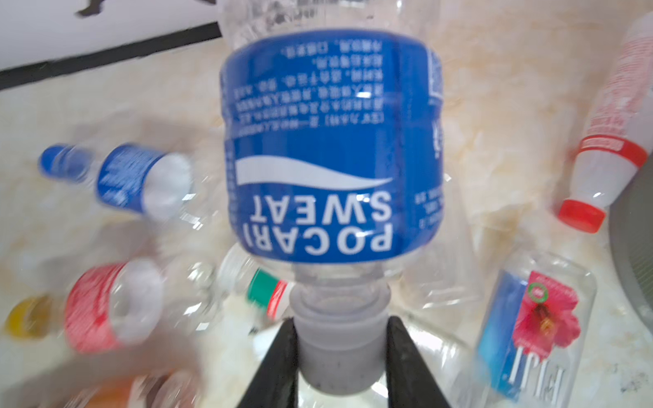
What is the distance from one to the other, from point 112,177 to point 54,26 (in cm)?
21.9

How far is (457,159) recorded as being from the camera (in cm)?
27.0

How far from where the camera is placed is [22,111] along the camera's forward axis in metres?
0.31

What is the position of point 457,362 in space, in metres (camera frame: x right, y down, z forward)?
(0.089, 0.098, 0.192)

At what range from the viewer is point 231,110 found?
6.4 centimetres

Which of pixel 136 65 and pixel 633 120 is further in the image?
pixel 136 65

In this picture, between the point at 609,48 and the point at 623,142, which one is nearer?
the point at 623,142

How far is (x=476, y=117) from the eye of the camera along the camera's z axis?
0.898 feet

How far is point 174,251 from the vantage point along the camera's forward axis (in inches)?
10.91

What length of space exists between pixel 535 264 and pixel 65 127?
0.46 meters

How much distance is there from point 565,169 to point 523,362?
180 millimetres

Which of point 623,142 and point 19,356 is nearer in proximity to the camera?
point 623,142

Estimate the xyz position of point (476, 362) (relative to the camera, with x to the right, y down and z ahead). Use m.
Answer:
(0.102, 0.098, 0.192)

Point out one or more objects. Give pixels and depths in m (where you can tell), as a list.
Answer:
- clear blue-labelled bottle (333, 141)
- red-capped bottle (625, 111): 0.218 m

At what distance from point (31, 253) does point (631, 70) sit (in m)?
0.58

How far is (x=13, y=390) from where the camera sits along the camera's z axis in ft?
0.89

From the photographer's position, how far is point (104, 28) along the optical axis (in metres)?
0.31

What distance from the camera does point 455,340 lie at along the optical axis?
19.7 centimetres
